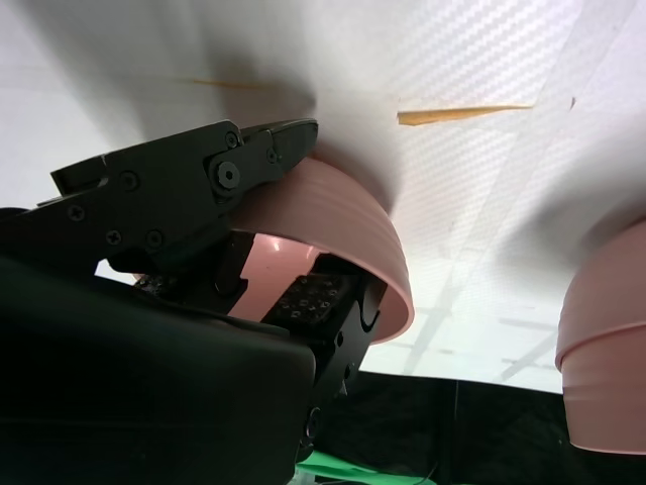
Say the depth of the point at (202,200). 0.091 m
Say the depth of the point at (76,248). 0.070 m
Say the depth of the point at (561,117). 0.142 m
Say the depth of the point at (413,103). 0.145 m
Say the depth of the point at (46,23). 0.138 m
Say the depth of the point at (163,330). 0.061 m
